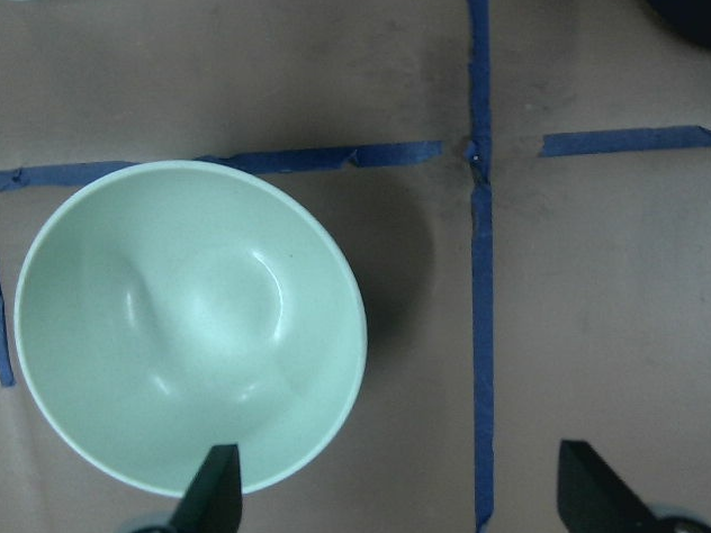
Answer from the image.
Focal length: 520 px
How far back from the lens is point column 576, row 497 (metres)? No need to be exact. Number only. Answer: 0.13
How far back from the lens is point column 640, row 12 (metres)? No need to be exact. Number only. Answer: 0.23
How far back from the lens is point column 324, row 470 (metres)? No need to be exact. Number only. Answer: 0.27
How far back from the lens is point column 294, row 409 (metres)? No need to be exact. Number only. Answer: 0.23
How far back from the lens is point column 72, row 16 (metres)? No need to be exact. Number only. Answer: 0.23
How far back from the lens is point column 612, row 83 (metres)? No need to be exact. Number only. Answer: 0.23
